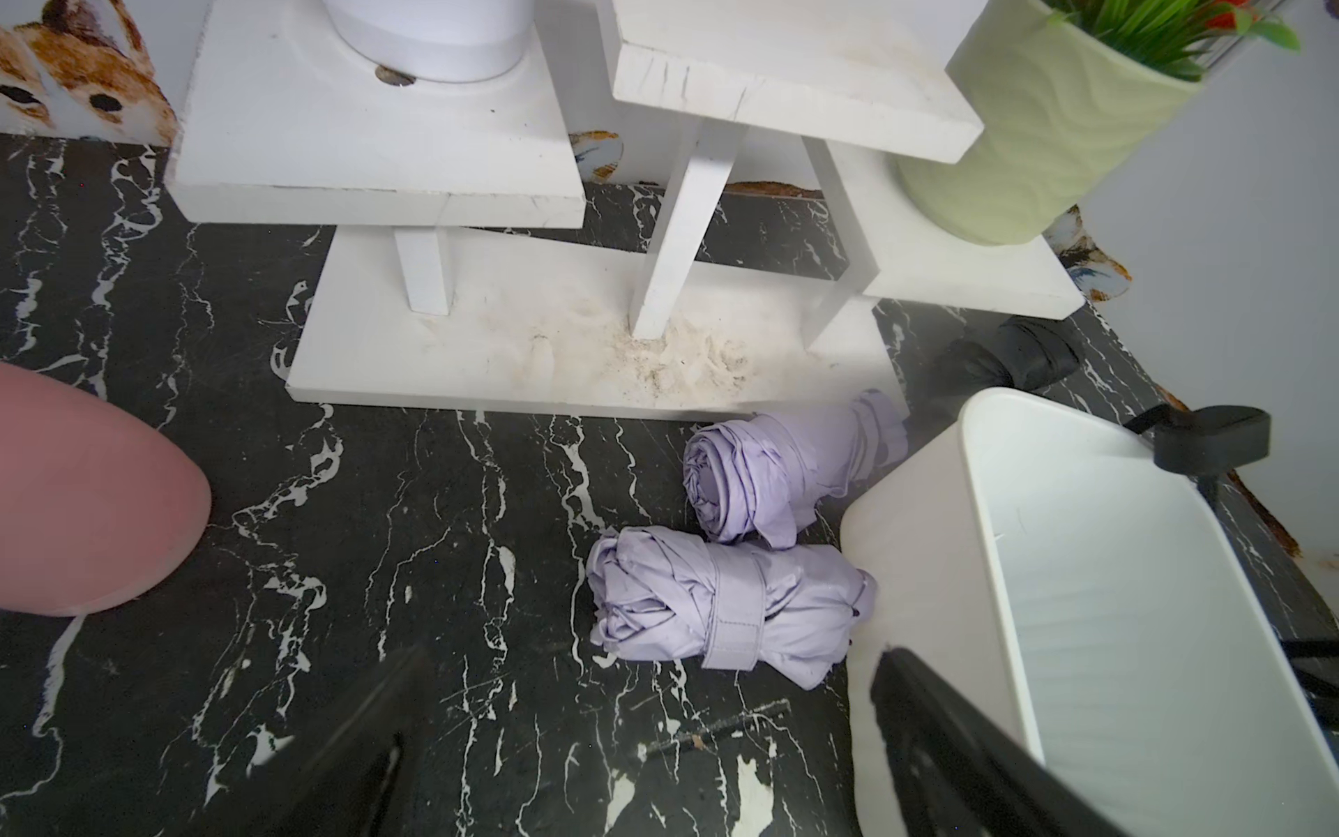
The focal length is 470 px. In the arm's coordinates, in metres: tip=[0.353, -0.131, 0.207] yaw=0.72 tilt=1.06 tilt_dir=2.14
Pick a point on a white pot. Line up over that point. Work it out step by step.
White pot: pixel (434, 39)
Spot straight below the gripper: (563, 708)
Gap right in the picture ~ -0.096 m
Gap up in the picture ~ 0.226 m
Picture right, in the arm's axes = (cos(yaw), sin(yaw)) = (cos(0.72), sin(0.72)) = (0.752, 0.659)
Picture up, in the arm's axes = (-sin(yaw), cos(yaw)) = (-0.659, 0.752)
Move = gap right * picture right + gap up * picture up = -0.096 * (0.752, 0.659) + 0.226 * (-0.659, 0.752) = (-0.221, 0.107) m
Goal = tip + move = (0.353, -0.131) + (-0.221, 0.107) = (0.132, -0.024) m
Distance to move = sqrt((-0.221)**2 + 0.107**2) = 0.246 m
Already lined up (within 0.02 m)? 0.246 >= 0.02, so no
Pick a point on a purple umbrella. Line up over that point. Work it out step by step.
Purple umbrella: pixel (690, 597)
Spot straight below the gripper: (563, 708)
Gap right in the picture ~ 0.056 m
Gap up in the picture ~ 0.045 m
Picture right, in the arm's axes = (cos(yaw), sin(yaw)) = (cos(0.72), sin(0.72)) = (0.752, 0.659)
Picture up, in the arm's axes = (-sin(yaw), cos(yaw)) = (-0.659, 0.752)
Move = gap right * picture right + gap up * picture up = 0.056 * (0.752, 0.659) + 0.045 * (-0.659, 0.752) = (0.012, 0.071) m
Goal = tip + move = (0.353, -0.131) + (0.012, 0.071) = (0.365, -0.060) m
Distance to move = sqrt(0.012**2 + 0.071**2) = 0.072 m
Already lined up (within 0.02 m)? 0.072 >= 0.02, so no
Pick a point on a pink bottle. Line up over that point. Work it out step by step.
Pink bottle: pixel (104, 495)
Spot straight below the gripper: (563, 708)
Gap right in the picture ~ -0.199 m
Gap up in the picture ~ 0.067 m
Picture right, in the arm's axes = (cos(yaw), sin(yaw)) = (cos(0.72), sin(0.72)) = (0.752, 0.659)
Picture up, in the arm's axes = (-sin(yaw), cos(yaw)) = (-0.659, 0.752)
Move = gap right * picture right + gap up * picture up = -0.199 * (0.752, 0.659) + 0.067 * (-0.659, 0.752) = (-0.194, -0.081) m
Goal = tip + move = (0.353, -0.131) + (-0.194, -0.081) = (0.159, -0.212) m
Distance to move = sqrt((-0.194)**2 + (-0.081)**2) = 0.210 m
Already lined up (within 0.02 m)? 0.210 >= 0.02, so no
